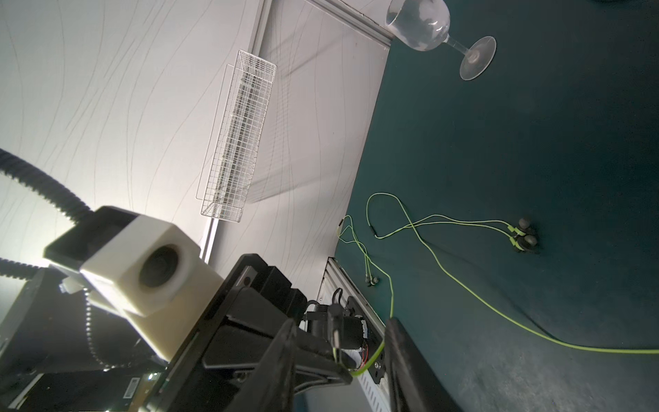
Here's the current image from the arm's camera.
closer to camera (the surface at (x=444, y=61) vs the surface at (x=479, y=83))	surface at (x=479, y=83)
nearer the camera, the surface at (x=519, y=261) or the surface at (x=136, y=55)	surface at (x=519, y=261)
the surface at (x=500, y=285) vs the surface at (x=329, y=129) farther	surface at (x=329, y=129)
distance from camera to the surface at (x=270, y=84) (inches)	25.9
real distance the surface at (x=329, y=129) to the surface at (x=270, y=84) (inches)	8.4
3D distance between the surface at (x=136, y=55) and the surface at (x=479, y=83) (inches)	30.0
